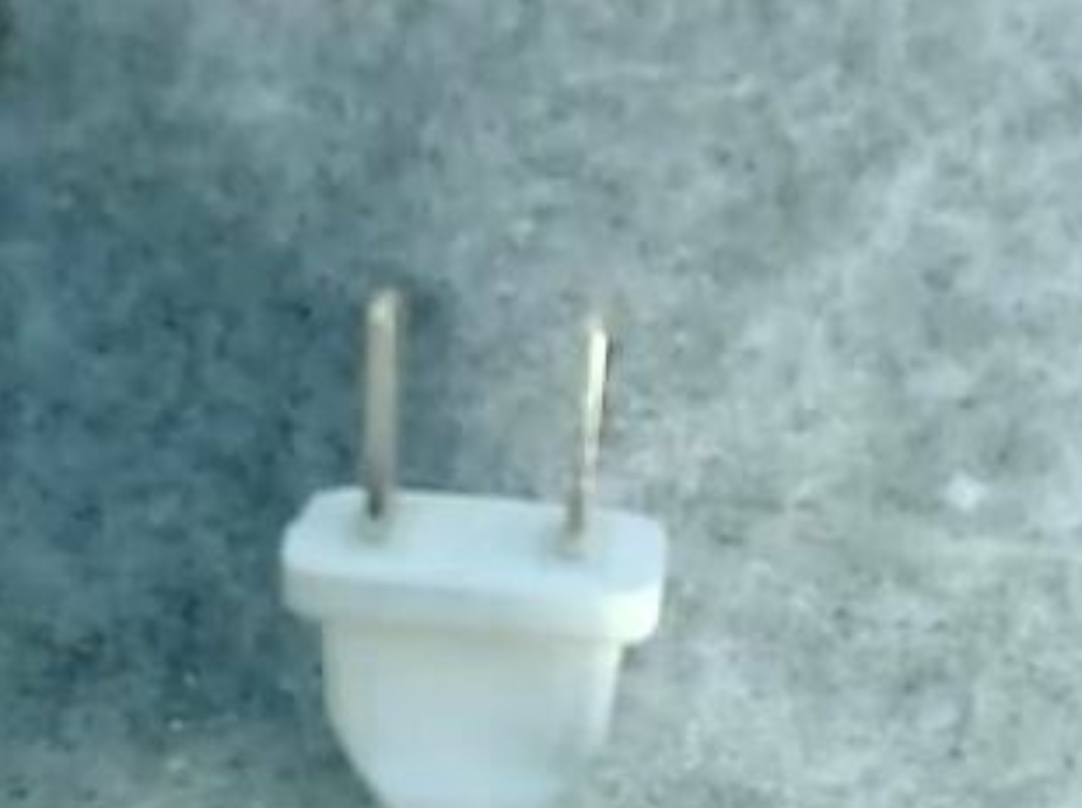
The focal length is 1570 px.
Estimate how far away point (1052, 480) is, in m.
0.149
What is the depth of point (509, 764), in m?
0.117
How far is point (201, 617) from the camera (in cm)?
14.3
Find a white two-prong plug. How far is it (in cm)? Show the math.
Position in the image: (481, 620)
Opposite edges: (284, 590), (612, 712)
Span in pixels = √((612 − 284)² + (712 − 590)²) = 350 px
Real span ≈ 2.5 cm
Distance = focal length × real span / span in pixels = 1570 × 2.5 / 350 = 11.2 cm
